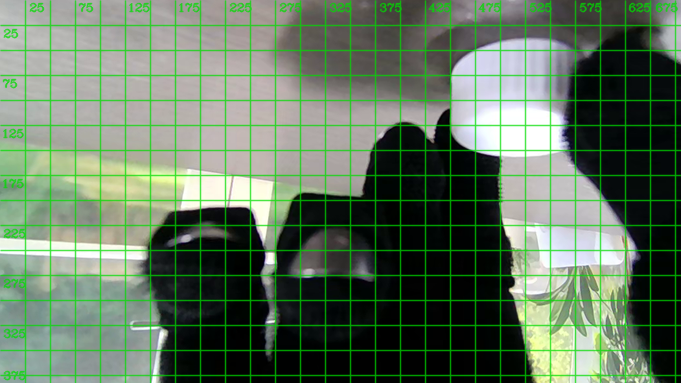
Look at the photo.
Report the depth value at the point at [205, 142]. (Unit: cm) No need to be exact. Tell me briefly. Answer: 21 centimeters, roughly.
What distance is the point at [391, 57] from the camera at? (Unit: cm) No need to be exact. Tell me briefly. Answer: I'd say 8 centimeters.
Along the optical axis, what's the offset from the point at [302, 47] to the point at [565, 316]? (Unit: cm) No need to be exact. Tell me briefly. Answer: The point at [565, 316] is farther by 51 centimeters.
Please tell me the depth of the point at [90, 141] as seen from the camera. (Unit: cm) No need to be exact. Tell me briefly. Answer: Approximately 26 centimeters.
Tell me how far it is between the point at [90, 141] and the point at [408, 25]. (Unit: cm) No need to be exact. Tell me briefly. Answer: It's about 27 centimeters.
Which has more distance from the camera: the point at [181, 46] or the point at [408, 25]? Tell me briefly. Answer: The point at [181, 46] sits farther back.
